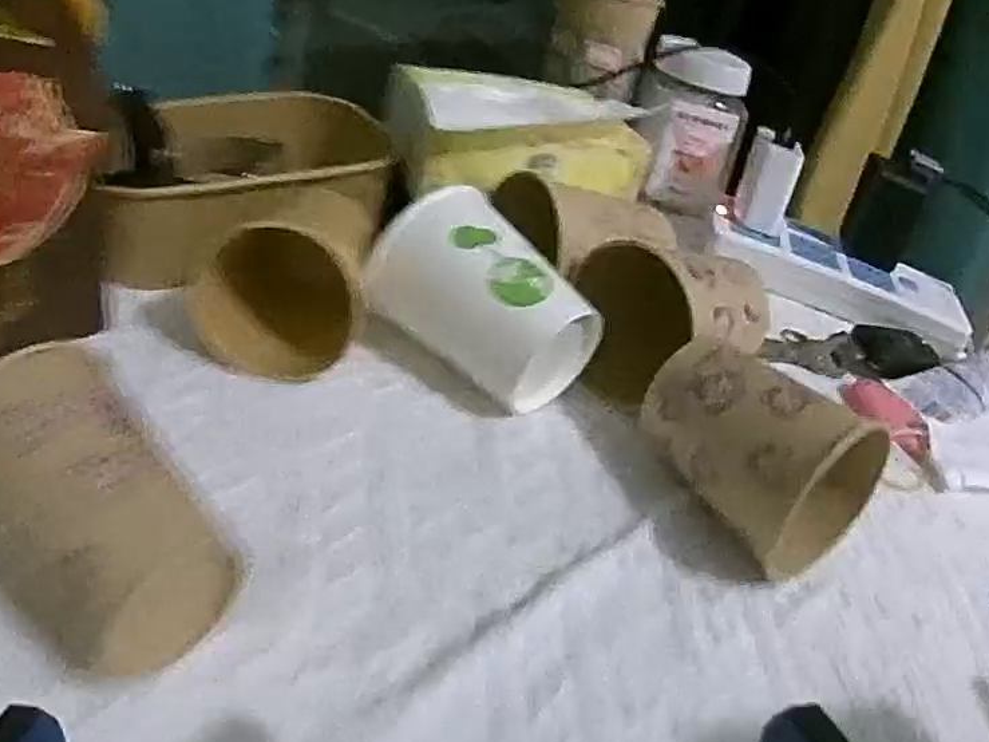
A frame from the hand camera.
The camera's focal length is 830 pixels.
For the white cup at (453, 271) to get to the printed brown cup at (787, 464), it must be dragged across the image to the right.
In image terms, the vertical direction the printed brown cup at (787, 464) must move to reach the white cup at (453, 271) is up.
